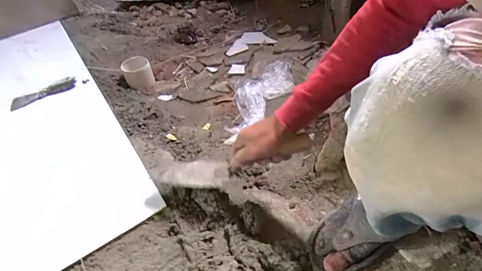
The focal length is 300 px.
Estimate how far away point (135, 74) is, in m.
1.000
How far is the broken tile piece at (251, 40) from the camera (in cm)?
119.3
